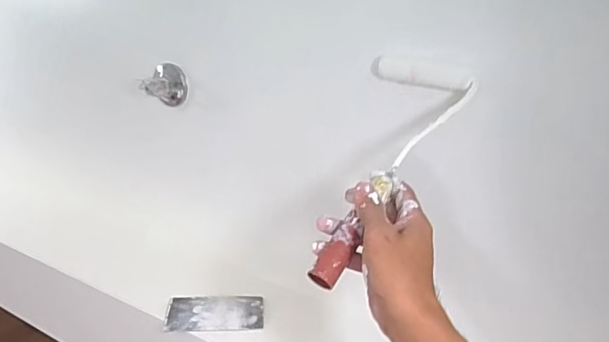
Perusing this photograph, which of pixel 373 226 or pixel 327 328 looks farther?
pixel 327 328

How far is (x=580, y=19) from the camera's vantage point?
2.093ft

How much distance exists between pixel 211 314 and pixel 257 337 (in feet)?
0.270

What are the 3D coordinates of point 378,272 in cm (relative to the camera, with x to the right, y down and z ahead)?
(5.8, 8.1, 38.8)

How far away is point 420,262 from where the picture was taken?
0.393 meters

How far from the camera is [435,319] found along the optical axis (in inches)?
14.36

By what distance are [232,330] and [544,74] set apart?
57.4cm

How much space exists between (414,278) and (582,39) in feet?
1.522

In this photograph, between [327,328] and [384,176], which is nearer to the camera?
[384,176]

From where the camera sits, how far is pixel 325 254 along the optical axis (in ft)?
1.405

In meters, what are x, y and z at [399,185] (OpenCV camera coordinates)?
(0.090, 0.013, 0.467)

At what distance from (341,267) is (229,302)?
37.0 cm

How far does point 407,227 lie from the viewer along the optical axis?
1.351 feet

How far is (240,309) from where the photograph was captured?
2.408ft

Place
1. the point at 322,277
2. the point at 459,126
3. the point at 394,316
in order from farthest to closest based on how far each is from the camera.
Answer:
the point at 459,126
the point at 322,277
the point at 394,316

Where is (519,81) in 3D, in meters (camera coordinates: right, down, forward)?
(0.317, -0.132, 0.724)

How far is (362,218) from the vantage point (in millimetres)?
434

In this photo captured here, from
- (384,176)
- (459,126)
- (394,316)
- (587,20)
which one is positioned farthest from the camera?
(459,126)

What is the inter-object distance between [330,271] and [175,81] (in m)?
0.501

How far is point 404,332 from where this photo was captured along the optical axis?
0.370 m

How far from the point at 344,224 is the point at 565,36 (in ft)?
1.454

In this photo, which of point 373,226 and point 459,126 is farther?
point 459,126

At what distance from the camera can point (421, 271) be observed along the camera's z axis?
38.9 centimetres
